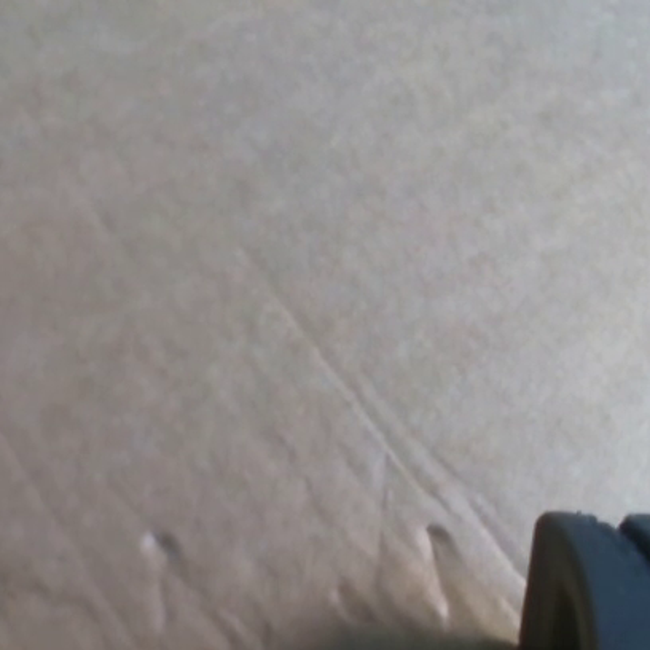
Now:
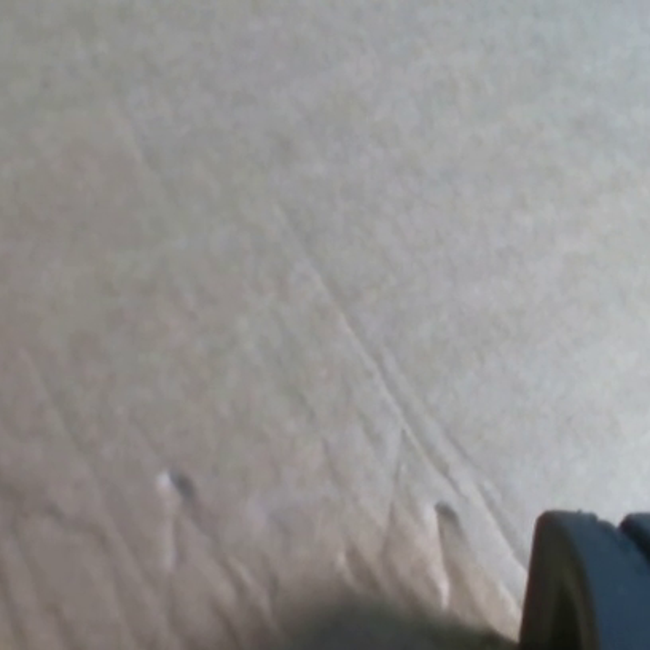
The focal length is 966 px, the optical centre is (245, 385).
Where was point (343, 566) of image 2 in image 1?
[336, 602]
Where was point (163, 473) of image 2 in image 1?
[146, 534]
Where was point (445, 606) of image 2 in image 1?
[446, 628]
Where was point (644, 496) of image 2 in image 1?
[645, 489]
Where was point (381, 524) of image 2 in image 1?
[372, 555]
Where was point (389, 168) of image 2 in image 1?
[351, 192]
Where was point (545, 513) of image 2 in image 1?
[543, 516]
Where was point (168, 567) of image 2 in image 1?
[158, 628]
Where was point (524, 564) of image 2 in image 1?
[524, 574]
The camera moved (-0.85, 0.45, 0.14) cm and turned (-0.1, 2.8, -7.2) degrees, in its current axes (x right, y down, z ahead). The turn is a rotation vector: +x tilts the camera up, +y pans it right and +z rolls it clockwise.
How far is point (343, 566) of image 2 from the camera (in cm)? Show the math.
In image 1: (336, 602)
Lens distortion: small
Without the rotation = (336, 602) rotated by (0.1, -2.8, 7.2) degrees = (261, 606)
Shift in x = 261 - 343 = -82 px
Pixels from centre = 261 - 245 = 16 px
Depth = (focal length × move right - pixels from centre × move ahead) / shift = (966 × (-0.85) - 16 × 0.14) / (-82) = (-821.1 - 2.24) / (-82) = -823.34 / (-82) = 10.0 cm
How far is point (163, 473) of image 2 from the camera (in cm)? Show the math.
In image 1: (146, 534)
Lens distortion: small
Without the rotation = (146, 534) rotated by (0.1, -2.8, 7.2) degrees = (80, 517)
Shift in x = 80 - 163 = -83 px
Pixels from centre = 80 - 245 = -165 px
Depth = (focal length × move right - pixels from centre × move ahead) / shift = (966 × (-0.85) - (-165) × 0.14) / (-83) = (-821.1 - (-23.1)) / (-83) = -798 / (-83) = 9.6 cm
